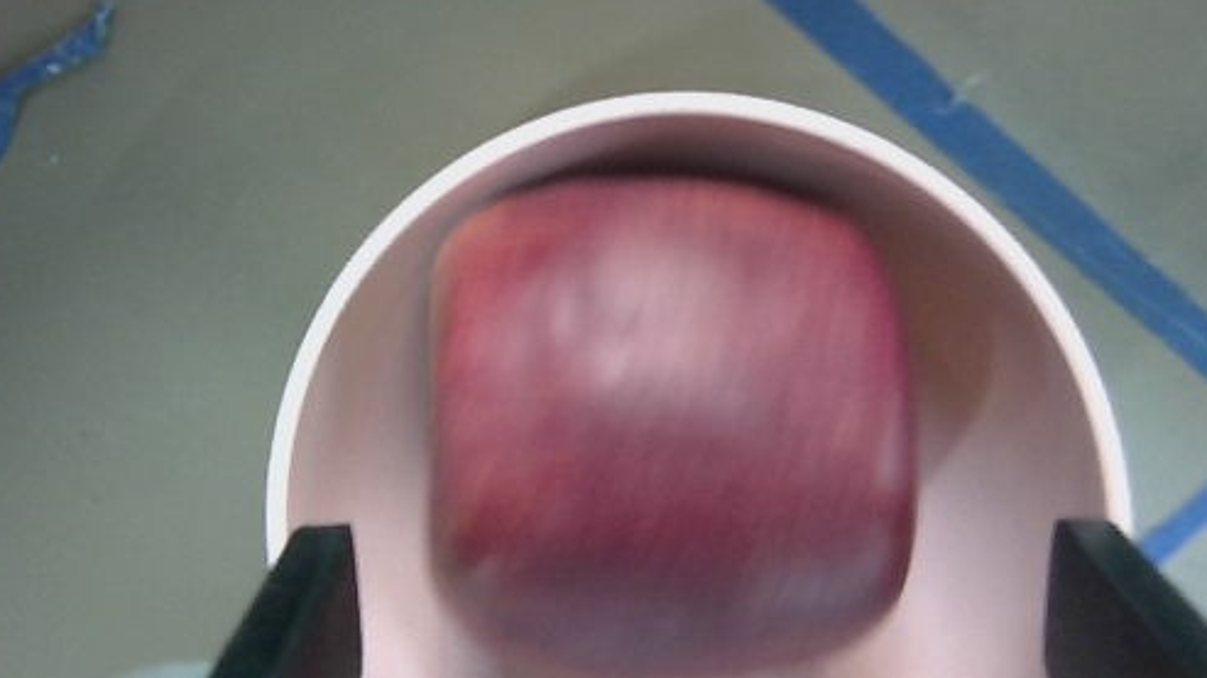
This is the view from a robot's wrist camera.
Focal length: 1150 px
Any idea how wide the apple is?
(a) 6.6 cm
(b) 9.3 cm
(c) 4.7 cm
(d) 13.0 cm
a
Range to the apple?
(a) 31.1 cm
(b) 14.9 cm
b
